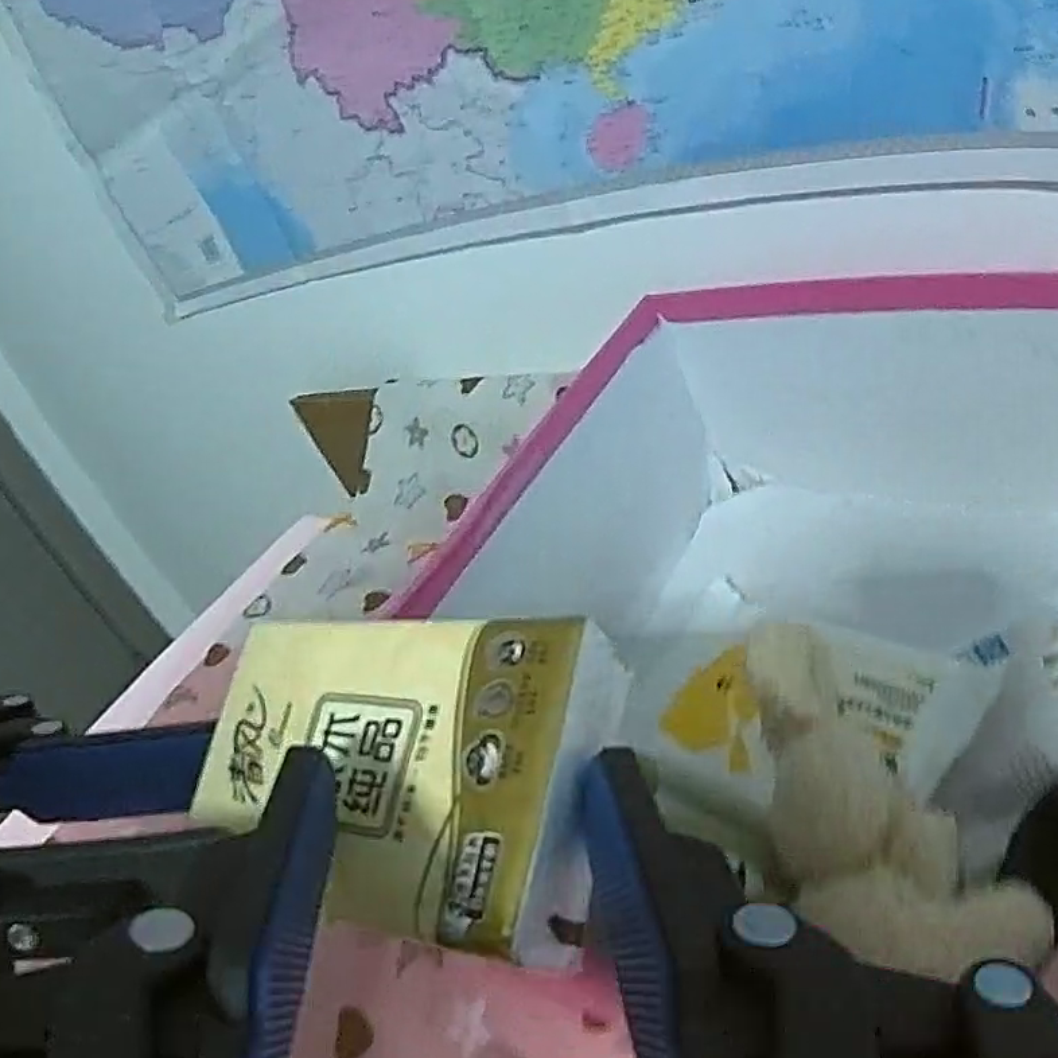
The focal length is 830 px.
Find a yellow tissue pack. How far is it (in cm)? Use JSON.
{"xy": [459, 736], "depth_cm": 12.0}
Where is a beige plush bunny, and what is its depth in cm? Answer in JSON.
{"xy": [871, 863], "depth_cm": 16.3}
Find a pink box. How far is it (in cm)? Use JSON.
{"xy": [893, 456], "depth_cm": 29.8}
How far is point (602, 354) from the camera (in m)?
0.305
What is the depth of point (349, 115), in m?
0.403
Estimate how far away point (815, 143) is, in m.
0.263
